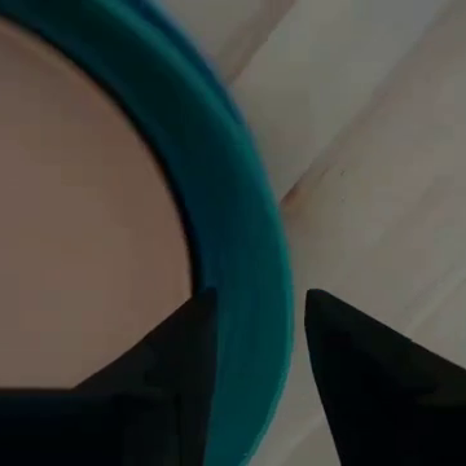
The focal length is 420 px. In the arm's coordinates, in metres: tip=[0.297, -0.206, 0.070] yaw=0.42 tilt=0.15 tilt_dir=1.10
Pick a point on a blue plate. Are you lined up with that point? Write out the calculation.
Blue plate: pixel (113, 34)
Where the gripper would land: (248, 267)
Error right in the picture ≈ -0.039 m
Error up in the picture ≈ 0.072 m
Picture right, in the arm's axes = (cos(yaw), sin(yaw)) = (cos(0.42), sin(0.42)) = (0.913, 0.408)
Picture up, in the arm's axes = (-sin(yaw), cos(yaw)) = (-0.408, 0.913)
Move = error right × picture right + error up × picture up = -0.039 × (0.913, 0.408) + 0.072 × (-0.408, 0.913) = (-0.065, 0.050) m
New position = tip + move = (0.297, -0.206) + (-0.065, 0.050) = (0.232, -0.156) m
Length of the move = √((-0.065)² + 0.050²) = 0.082 m
Lined up (within 0.02 m)? 0.082 ≥ 0.02, so no
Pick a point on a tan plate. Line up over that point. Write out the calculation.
Tan plate: pixel (0, 264)
Where the gripper would land: (248, 267)
Error right in the picture ≈ -0.089 m
Error up in the picture ≈ -0.003 m
Picture right, in the arm's axes = (cos(yaw), sin(yaw)) = (cos(0.42), sin(0.42)) = (0.913, 0.408)
Picture up, in the arm's axes = (-sin(yaw), cos(yaw)) = (-0.408, 0.913)
Move = error right × picture right + error up × picture up = -0.089 × (0.913, 0.408) + (-0.003) × (-0.408, 0.913) = (-0.080, -0.039) m
New position = tip + move = (0.297, -0.206) + (-0.080, -0.039) = (0.217, -0.245) m
Length of the move = √((-0.080)² + (-0.039)²) = 0.089 m
Already lined up (within 0.02 m)? 0.089 ≥ 0.02, so no
